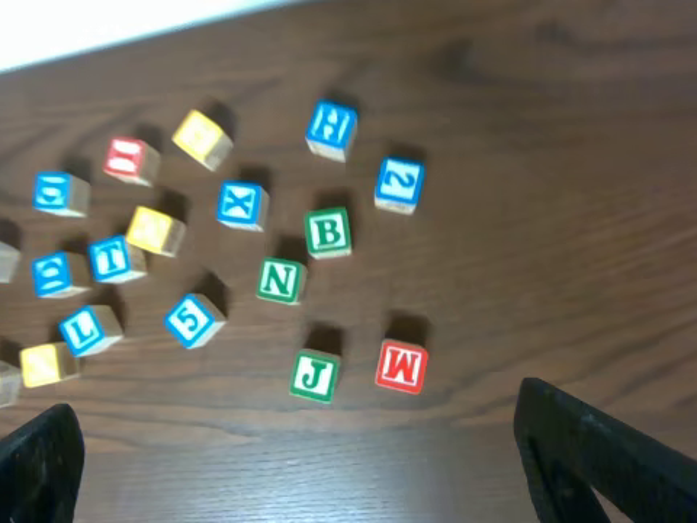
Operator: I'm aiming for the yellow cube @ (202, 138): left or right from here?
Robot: Left.
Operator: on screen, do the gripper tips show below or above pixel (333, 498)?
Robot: Above.
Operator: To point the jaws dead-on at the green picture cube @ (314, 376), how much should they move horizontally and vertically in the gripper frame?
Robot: Right: 2.1 centimetres, down: 13.9 centimetres.
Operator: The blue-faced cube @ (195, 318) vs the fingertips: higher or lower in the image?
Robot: Higher.
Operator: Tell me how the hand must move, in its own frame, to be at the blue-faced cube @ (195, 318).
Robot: Left: 6.6 centimetres, down: 11.3 centimetres, forward: 22.5 centimetres.
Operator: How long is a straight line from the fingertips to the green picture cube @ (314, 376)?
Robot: 23.8 centimetres.
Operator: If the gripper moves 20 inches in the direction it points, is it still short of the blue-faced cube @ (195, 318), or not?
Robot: No.
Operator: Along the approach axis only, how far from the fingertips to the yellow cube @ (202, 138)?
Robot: 29.4 centimetres.
